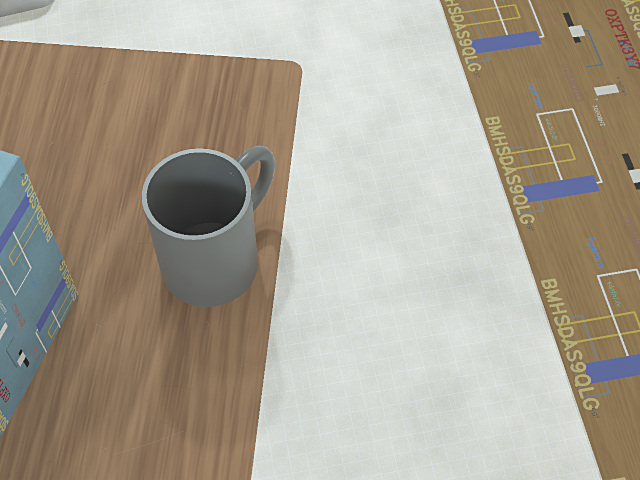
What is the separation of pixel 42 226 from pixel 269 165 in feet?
0.522

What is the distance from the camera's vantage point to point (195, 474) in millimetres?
636

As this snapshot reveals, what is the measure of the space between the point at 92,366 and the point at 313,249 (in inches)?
6.72

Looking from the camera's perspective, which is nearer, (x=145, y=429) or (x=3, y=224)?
(x=3, y=224)

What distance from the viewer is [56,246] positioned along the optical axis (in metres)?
0.642

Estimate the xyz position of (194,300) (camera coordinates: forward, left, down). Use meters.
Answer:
(0.689, 0.085, 0.041)

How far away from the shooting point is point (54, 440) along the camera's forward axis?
647mm

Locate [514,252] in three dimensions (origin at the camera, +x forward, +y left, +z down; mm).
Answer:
(719, -137, 9)

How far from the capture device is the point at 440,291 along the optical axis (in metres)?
0.703

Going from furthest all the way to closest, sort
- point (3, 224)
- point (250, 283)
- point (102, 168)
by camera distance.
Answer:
point (102, 168) → point (250, 283) → point (3, 224)

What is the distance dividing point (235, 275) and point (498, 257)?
0.186m

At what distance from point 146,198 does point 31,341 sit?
119mm

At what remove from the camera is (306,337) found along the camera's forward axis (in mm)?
685

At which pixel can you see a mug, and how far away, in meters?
(202, 208), 0.709 meters

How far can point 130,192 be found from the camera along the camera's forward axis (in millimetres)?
743

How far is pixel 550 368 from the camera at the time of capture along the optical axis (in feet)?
2.211

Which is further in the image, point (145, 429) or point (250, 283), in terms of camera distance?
point (250, 283)

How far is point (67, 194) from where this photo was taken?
742 mm
